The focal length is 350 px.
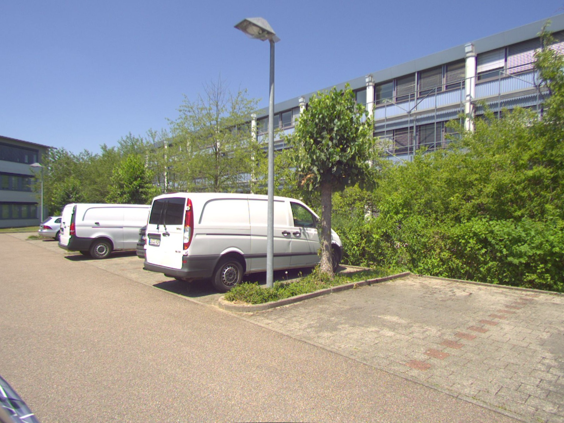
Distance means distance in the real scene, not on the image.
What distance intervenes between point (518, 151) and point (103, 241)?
12271 millimetres

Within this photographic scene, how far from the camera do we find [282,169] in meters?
14.6

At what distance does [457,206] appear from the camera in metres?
8.69

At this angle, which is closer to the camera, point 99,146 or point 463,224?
point 463,224

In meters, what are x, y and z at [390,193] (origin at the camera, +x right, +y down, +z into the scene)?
(3.38, -0.54, 11.00)

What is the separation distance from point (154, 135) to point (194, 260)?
1161 inches

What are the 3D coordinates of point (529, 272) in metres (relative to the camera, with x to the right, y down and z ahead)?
(4.95, 1.18, 7.12)

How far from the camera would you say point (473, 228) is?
7714 mm

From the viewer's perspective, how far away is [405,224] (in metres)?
9.29

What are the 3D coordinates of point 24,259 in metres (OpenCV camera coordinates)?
(-8.96, 1.63, 12.11)

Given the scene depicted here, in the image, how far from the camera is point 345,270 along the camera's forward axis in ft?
31.0

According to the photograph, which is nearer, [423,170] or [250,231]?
[250,231]

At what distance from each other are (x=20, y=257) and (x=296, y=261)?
36.2 ft

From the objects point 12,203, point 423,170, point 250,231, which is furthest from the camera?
point 12,203

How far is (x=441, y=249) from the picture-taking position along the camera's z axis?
27.1 feet

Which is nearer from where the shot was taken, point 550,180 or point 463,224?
point 550,180

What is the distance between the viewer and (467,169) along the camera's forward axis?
906 centimetres

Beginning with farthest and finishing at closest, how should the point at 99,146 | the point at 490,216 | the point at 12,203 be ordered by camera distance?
1. the point at 12,203
2. the point at 99,146
3. the point at 490,216

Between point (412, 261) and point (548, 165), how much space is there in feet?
12.2

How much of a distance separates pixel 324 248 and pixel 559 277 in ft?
15.2

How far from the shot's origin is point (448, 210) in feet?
30.7

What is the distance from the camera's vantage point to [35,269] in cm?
996

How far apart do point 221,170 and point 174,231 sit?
53.1ft
